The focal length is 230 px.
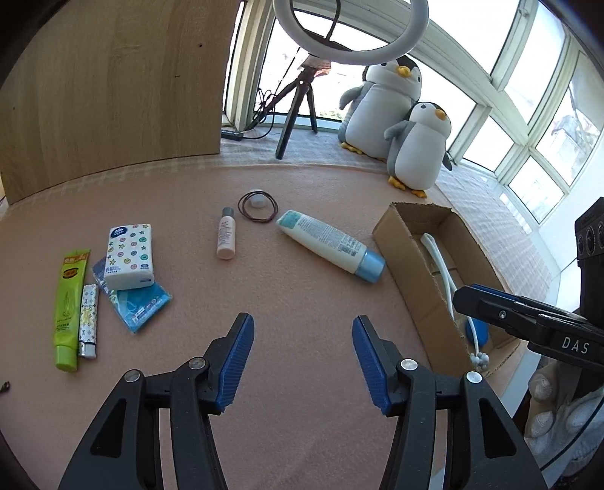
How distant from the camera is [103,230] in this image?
0.764 feet

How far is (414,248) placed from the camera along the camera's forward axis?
263mm

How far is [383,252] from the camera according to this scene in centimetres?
32.7

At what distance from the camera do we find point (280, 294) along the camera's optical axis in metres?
0.253

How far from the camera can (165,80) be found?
0.250 meters

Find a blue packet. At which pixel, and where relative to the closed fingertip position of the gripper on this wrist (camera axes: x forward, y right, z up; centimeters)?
(140, 306), offset (6.1, -16.6, -1.7)

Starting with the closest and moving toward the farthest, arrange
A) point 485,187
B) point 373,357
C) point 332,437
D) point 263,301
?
point 373,357 < point 332,437 < point 263,301 < point 485,187

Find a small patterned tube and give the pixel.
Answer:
(89, 320)

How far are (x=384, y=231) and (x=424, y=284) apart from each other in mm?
102

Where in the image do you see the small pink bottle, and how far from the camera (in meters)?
(226, 234), 0.259 meters

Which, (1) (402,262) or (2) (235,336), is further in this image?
(1) (402,262)

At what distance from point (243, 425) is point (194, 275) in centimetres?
16.5

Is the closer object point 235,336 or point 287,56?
point 235,336

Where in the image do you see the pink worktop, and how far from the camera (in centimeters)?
[302, 287], 26.6 centimeters

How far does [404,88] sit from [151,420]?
641mm

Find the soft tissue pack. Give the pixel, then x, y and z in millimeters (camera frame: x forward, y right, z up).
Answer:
[130,254], at (191, -178, 1)

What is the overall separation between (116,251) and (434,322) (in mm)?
363

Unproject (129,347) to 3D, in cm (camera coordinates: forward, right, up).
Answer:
(17.0, -17.2, -9.1)

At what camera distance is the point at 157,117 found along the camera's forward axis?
0.951 ft

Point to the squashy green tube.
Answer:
(70, 308)

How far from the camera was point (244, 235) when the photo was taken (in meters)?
0.291

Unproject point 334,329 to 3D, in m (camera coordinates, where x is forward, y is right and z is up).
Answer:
(0.243, 0.034, -0.081)

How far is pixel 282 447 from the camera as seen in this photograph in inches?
6.16
